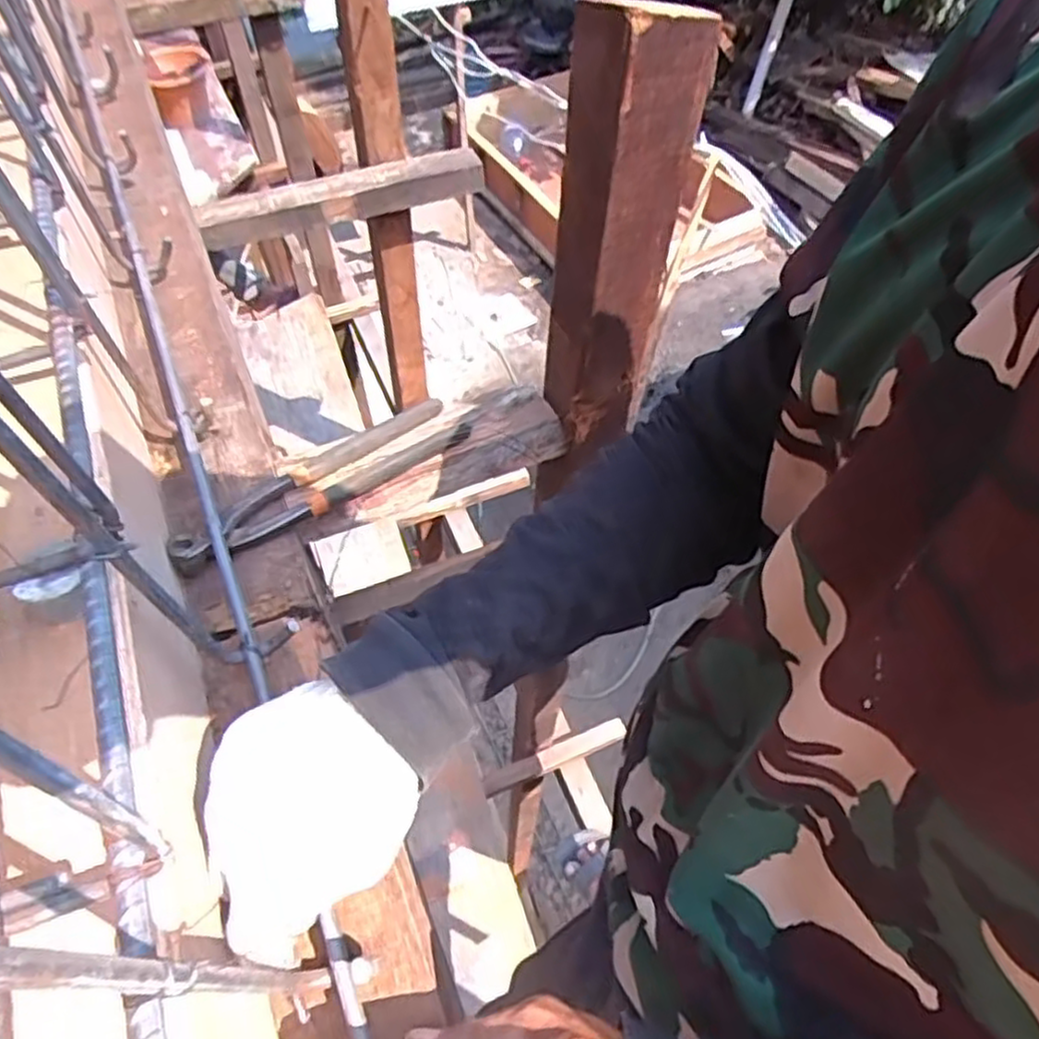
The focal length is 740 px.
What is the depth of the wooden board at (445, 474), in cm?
57.9
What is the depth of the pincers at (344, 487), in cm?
54.0
